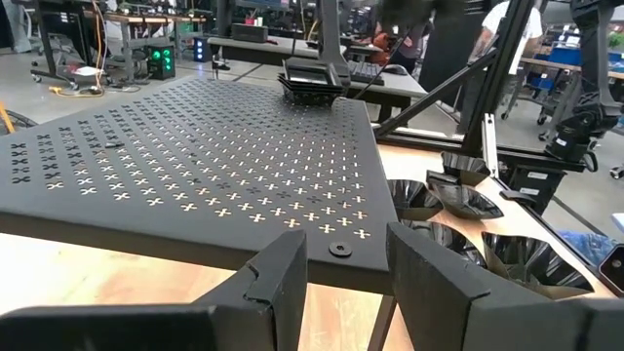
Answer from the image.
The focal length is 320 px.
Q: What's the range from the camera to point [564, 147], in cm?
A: 77.7 cm.
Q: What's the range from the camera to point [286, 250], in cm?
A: 8.3 cm.
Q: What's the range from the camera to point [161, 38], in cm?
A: 479.9 cm.
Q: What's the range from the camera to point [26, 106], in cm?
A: 294.6 cm.
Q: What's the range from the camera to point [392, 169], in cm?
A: 66.1 cm.
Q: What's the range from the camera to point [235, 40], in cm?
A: 116.5 cm.
